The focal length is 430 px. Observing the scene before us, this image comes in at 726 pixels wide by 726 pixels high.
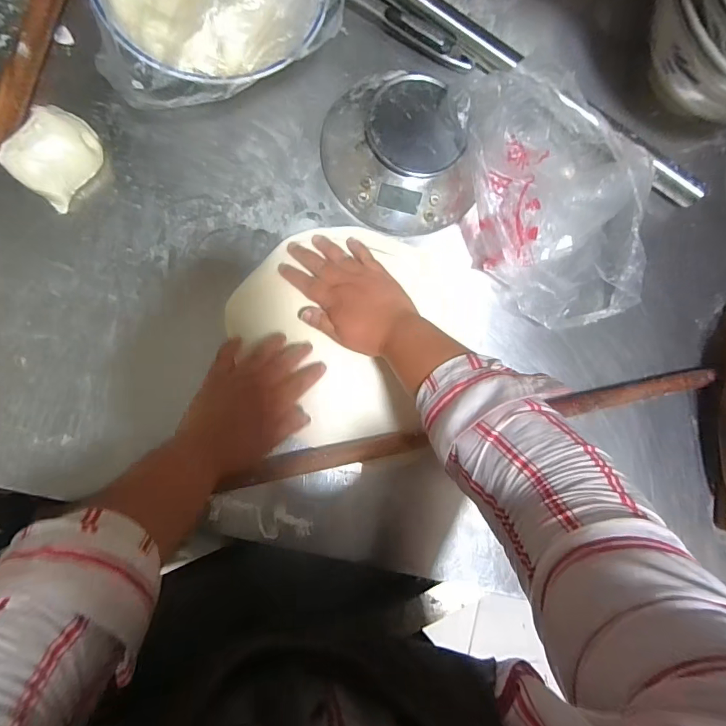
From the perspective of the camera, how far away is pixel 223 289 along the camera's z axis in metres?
0.465

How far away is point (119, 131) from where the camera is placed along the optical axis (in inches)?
18.40

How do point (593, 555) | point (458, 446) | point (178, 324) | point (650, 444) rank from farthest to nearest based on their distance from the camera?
point (650, 444), point (178, 324), point (458, 446), point (593, 555)

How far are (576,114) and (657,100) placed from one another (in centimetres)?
18.1

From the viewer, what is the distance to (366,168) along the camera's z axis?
0.459 meters

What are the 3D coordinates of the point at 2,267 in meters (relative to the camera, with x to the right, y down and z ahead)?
(-0.375, -0.100, 0.443)

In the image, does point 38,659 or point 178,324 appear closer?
point 38,659

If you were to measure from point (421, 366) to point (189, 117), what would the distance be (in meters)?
0.383

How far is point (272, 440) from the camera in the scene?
0.416 meters

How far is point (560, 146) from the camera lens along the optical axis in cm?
50.2

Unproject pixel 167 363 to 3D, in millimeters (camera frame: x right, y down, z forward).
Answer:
(-210, 1, 456)

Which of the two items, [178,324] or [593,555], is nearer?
[593,555]

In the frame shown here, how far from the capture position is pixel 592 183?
503 millimetres

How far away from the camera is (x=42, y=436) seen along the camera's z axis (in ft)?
1.425

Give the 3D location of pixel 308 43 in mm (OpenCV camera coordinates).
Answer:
(-52, -306, 407)

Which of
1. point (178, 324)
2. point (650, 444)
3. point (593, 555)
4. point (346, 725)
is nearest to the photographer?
point (346, 725)

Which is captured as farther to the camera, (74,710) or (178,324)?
(178,324)

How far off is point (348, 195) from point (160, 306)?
0.790 ft

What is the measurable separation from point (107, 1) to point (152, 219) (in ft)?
0.622

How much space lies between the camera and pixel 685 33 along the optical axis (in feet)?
1.439

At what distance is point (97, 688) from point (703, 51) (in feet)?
2.412

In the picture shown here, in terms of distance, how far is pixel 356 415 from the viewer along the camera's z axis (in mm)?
479

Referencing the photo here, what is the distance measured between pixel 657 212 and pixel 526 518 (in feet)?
1.597
